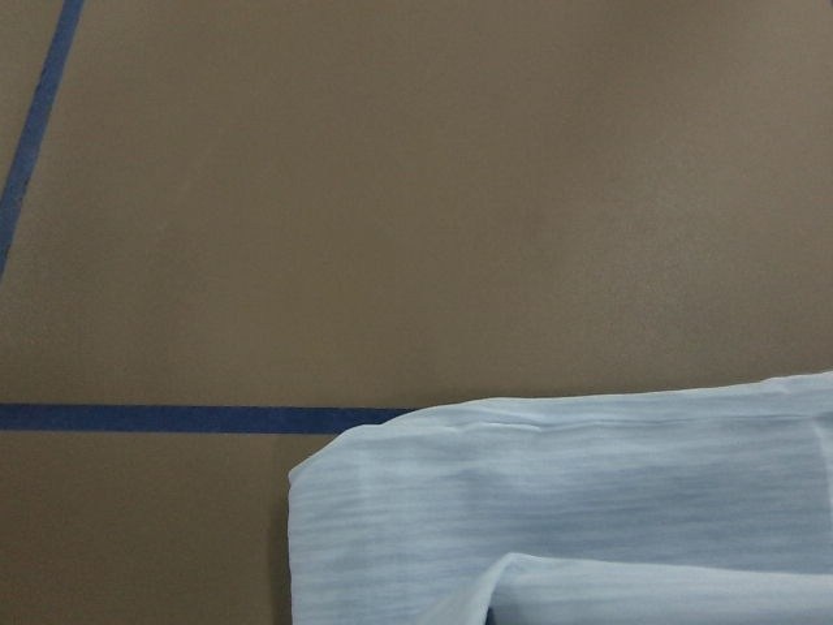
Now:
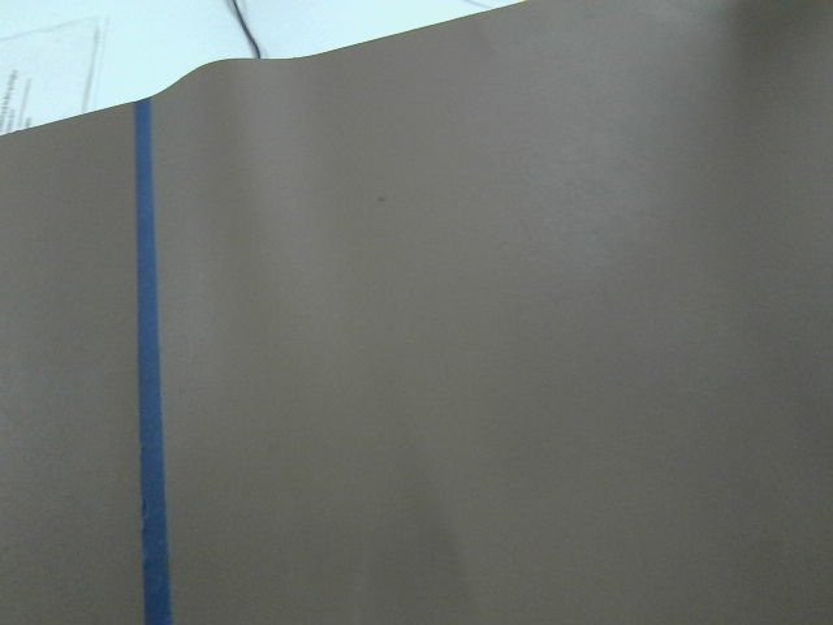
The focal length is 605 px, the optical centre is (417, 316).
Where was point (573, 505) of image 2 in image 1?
[403, 162]
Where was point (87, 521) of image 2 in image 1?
[0, 69]
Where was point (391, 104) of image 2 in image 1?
out of view
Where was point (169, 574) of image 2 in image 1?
[52, 120]
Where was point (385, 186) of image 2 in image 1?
out of view
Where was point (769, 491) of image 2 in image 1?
[572, 197]
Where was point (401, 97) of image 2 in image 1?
out of view
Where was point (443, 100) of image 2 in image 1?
out of view
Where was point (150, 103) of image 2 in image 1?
out of view
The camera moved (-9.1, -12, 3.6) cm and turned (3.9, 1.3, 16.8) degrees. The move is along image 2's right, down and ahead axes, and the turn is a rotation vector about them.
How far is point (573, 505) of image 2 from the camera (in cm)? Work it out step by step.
In image 1: (403, 162)
Lens distortion: small
With the camera's turn undone = (403, 162) rotated by (-3.9, -1.3, -16.8) degrees = (352, 217)
Shift in y = 217 − 505 = -288 px
Pixels from centre = 217 − 316 = -99 px
Depth = (focal length × move down − pixels from centre × move ahead) / shift = (605 × (-12) − (-99) × 3.6) / (-288) = (-7260 − (-356.4)) / (-288) = -6903.6 / (-288) = 24.0 cm
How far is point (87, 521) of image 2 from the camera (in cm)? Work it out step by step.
In image 1: (0, 69)
Lens distortion: small
With the camera's turn undone = (0, 69) rotated by (-3.9, -1.3, -16.8) degrees = (-61, 243)
Shift in y = 243 − 521 = -278 px
Pixels from centre = 243 − 316 = -73 px
Depth = (focal length × move down − pixels from centre × move ahead) / shift = (605 × (-12) − (-73) × 3.6) / (-278) = (-7260 − (-262.8)) / (-278) = -6997.2 / (-278) = 25.2 cm
